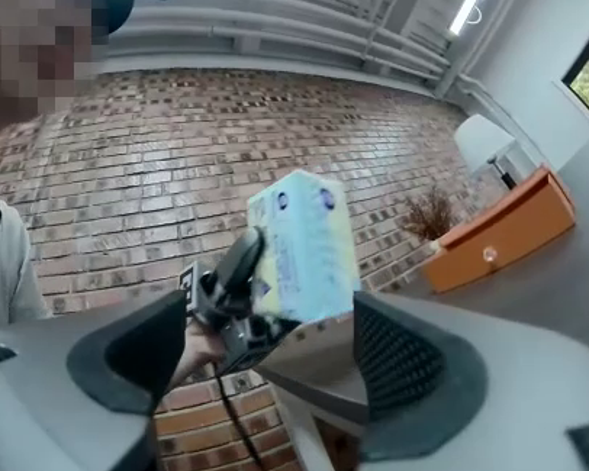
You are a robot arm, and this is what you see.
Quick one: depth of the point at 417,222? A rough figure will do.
I'd estimate 75cm.
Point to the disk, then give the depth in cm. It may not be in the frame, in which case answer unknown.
unknown
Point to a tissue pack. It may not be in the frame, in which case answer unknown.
302,242
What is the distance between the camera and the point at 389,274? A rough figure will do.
Roughly 82cm.
